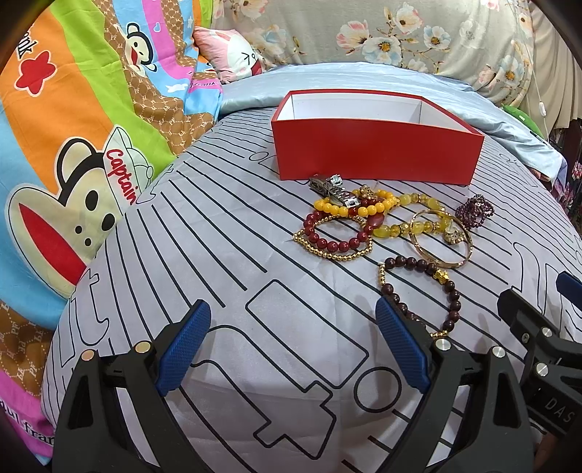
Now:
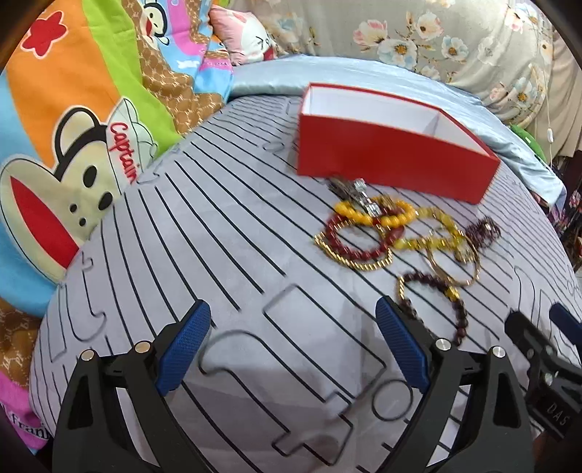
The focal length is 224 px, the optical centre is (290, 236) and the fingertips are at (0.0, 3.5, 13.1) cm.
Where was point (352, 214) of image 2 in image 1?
[329, 208]
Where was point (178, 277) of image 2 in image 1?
[171, 283]
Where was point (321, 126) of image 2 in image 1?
[297, 130]
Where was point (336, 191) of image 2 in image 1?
[317, 189]
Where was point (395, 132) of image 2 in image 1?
[375, 125]
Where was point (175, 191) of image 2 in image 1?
[169, 207]
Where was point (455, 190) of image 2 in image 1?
[442, 173]
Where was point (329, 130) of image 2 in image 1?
[307, 132]
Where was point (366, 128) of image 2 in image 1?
[345, 125]
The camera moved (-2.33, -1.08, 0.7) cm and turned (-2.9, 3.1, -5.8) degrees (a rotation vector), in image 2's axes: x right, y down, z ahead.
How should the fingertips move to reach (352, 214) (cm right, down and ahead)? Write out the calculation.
In image 1: (329, 208)
Lens distortion: small
Corrected for the turn = (329, 208) rotated by (2.9, -3.1, 5.8) degrees = (320, 200)
Parallax in x = 320 - 352 = -32 px
Pixels from centre = 320 - 290 = 30 px
Depth = (focal length * move right - pixels from centre * move ahead) / parallax = (224 * (-2.33) - 30 * 0.7) / (-32) = (-521.92 - 21) / (-32) = -542.92 / (-32) = 17.0 cm
Right of the camera = (x - centre x) * depth / focal length = (352 - 290) * 17.0 / 224 = 4.7 cm
Down from the camera = (y - centre y) * depth / focal length = (214 - 236) * 17.0 / 224 = -1.7 cm
From the fingertips = (right, down, depth) - fingertips = (4.7, -1.7, 17.0) - (0.0, 3.5, 13.1) = (4.7, -5.2, 3.9) cm
Is that point where the fingertips would close? no
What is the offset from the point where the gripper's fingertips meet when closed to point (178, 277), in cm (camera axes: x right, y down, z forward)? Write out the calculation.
In image 1: (171, 283)
Lens distortion: too large to triangulate
Estimated depth ~ 14.0 cm
Right of the camera ~ -7.8 cm
Down from the camera ~ 2.9 cm
From the fingertips = (right, down, depth) - fingertips = (-7.8, 2.9, 14.0) - (0.0, 3.5, 13.1) = (-7.8, -0.6, 0.9) cm
Is that point where the fingertips would close? no
